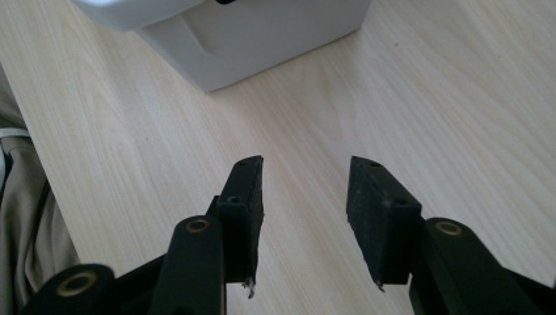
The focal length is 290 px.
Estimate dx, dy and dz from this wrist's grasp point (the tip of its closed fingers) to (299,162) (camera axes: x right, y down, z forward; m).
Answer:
(0.009, -0.003, 0.121)

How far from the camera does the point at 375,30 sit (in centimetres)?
24.5

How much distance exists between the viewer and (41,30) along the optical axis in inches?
10.58

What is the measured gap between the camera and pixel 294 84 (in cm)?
24.3

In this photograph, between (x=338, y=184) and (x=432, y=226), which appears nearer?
(x=432, y=226)

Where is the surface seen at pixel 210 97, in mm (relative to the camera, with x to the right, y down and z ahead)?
(-58, -51, 247)

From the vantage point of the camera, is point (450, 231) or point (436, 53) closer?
point (450, 231)

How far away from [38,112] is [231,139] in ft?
0.592

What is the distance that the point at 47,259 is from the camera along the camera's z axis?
31.9cm

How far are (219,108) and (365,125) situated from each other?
0.404 ft

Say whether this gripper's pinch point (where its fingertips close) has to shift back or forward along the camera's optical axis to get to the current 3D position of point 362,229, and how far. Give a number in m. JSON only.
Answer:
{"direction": "back", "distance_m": 0.024}

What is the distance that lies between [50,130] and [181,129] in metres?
0.121

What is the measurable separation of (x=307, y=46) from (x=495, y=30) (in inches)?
6.29

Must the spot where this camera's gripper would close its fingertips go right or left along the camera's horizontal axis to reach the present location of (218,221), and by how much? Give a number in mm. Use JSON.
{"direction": "left", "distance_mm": 23}

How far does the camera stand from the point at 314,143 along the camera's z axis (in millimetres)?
235

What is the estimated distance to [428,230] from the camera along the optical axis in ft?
0.218

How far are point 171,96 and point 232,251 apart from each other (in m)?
0.207

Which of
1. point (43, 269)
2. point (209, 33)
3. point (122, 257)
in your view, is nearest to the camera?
point (209, 33)

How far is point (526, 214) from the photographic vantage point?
0.216m

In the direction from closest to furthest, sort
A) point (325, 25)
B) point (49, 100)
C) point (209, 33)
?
point (209, 33) → point (325, 25) → point (49, 100)

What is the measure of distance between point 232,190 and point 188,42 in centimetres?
11.9

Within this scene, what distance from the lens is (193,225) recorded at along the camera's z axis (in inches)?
2.73

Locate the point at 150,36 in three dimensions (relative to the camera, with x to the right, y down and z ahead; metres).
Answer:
(-0.065, -0.062, 0.144)

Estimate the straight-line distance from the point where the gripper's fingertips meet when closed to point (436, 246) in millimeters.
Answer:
58

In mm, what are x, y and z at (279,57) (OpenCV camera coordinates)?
(2, -81, 230)

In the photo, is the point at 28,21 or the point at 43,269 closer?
the point at 28,21

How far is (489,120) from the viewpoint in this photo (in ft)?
0.748
